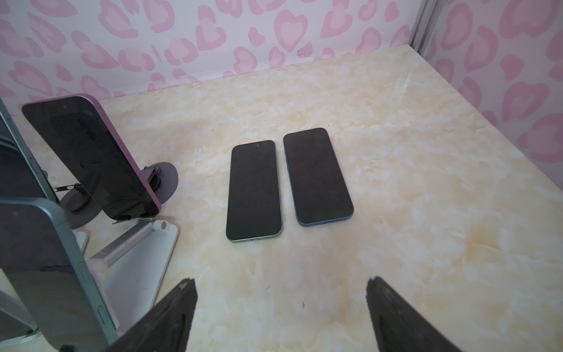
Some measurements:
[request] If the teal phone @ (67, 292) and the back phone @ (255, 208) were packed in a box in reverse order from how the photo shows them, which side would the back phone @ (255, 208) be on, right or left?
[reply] left
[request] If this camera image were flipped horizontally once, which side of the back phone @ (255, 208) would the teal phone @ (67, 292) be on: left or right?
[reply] right
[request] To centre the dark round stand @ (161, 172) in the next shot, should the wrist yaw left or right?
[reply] left
